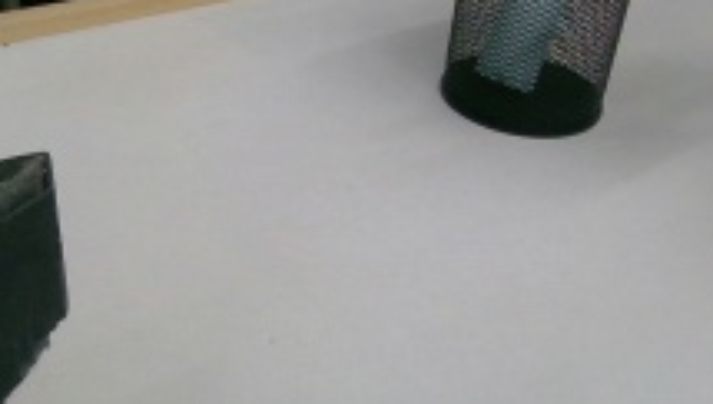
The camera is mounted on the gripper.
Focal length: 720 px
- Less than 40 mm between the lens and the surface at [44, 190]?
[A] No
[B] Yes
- A
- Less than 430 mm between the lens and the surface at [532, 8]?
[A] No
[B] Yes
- B
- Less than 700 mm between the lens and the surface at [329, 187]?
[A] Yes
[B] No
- A
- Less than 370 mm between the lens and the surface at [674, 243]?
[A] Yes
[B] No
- A
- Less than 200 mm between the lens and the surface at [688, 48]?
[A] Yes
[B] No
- B
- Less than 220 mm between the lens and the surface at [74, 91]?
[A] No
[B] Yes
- A
